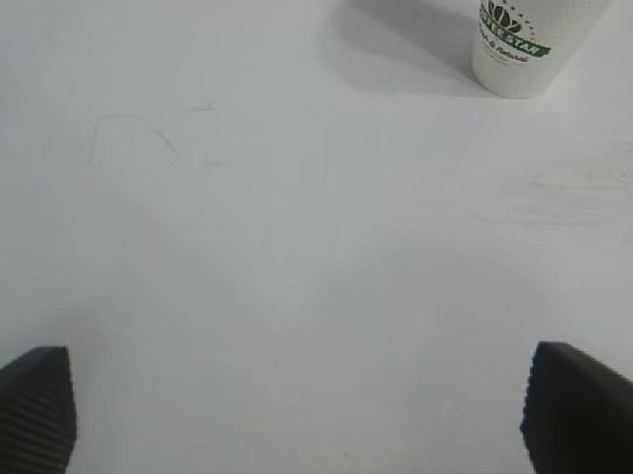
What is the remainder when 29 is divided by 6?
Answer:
The remainder is 5
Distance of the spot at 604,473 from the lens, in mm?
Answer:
98 mm
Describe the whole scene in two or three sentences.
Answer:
A pale, lightly scuffed surface fills most of the view. A white paper cup with a dark and green printed logo is partly visible at the top right, casting a soft shadow to its left. Two dark gripper fingers reach in from the bottom corners.
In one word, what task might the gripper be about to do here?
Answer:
Grasping
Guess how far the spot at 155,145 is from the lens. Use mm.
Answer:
407 mm
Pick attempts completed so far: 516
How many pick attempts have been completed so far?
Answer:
516 pick attempts
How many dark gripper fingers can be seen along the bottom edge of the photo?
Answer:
Two dark gripper fingers can be seen.
